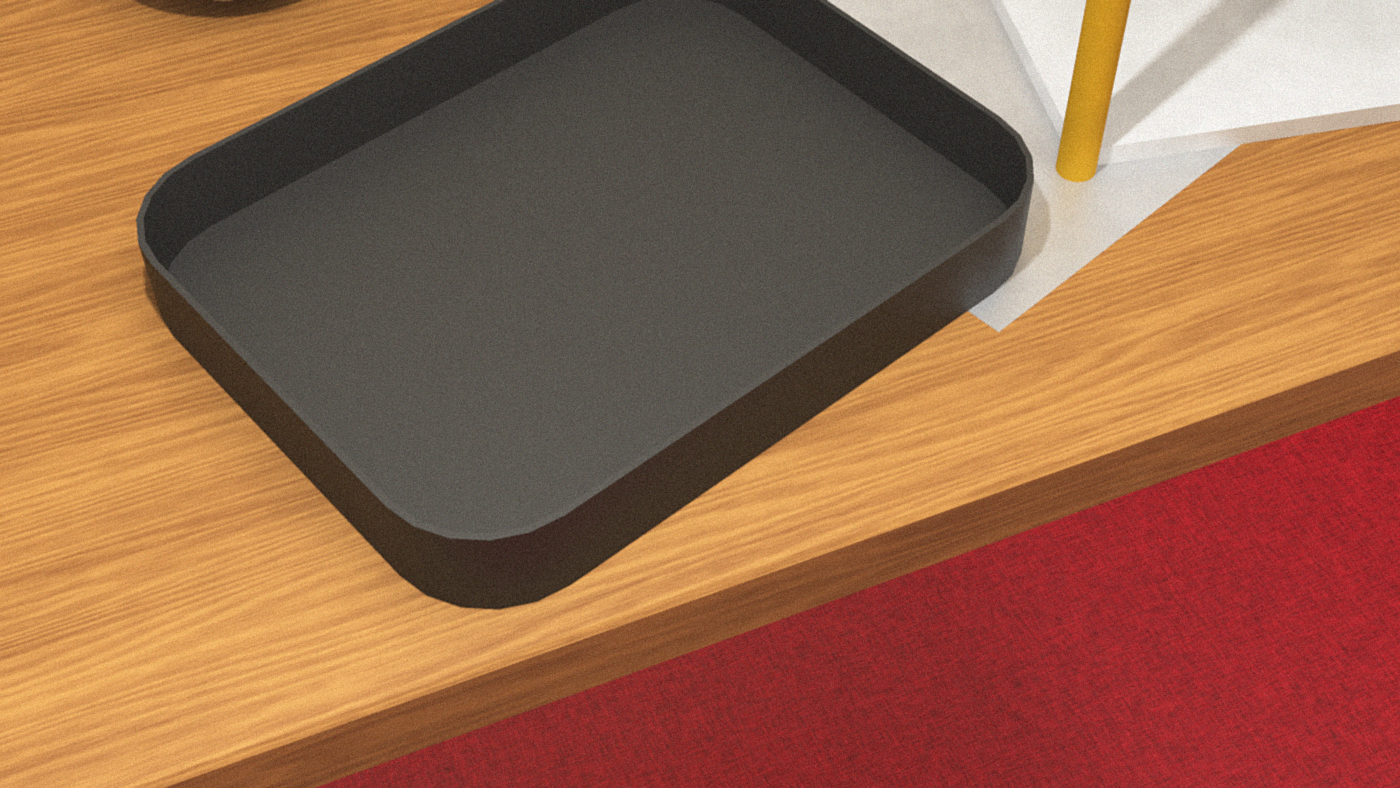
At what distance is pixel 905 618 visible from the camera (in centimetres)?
164.8

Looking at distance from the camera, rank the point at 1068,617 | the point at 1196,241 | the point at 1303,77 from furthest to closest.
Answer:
1. the point at 1068,617
2. the point at 1303,77
3. the point at 1196,241

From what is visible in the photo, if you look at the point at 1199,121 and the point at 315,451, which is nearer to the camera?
the point at 315,451

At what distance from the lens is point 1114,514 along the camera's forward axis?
5.649 feet

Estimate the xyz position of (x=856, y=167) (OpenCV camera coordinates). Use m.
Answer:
(0.053, -0.077, 0.652)

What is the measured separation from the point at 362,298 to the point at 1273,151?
1.031 ft

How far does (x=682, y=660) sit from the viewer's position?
1621 millimetres

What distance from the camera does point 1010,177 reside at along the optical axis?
2.065 feet

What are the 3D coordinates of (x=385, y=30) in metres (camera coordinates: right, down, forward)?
(-0.116, -0.134, 0.707)

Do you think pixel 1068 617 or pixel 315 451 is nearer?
pixel 315 451

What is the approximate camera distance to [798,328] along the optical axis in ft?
1.979

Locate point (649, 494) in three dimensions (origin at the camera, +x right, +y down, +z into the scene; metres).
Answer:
(-0.014, 0.028, 0.542)

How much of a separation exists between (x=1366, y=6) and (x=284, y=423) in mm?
420

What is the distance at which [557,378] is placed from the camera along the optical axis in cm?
58.9

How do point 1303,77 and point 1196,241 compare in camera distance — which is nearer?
point 1196,241

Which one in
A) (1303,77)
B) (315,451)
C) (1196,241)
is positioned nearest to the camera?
(315,451)

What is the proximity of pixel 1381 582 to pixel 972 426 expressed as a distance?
1.216 m

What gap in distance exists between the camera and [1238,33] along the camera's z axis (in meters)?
0.692

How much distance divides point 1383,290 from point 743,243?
0.679ft

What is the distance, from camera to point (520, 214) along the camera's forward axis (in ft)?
2.091

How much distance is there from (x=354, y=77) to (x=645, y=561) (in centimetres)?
20.4

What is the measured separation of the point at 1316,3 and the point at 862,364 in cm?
25.1

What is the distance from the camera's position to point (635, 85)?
0.681 metres
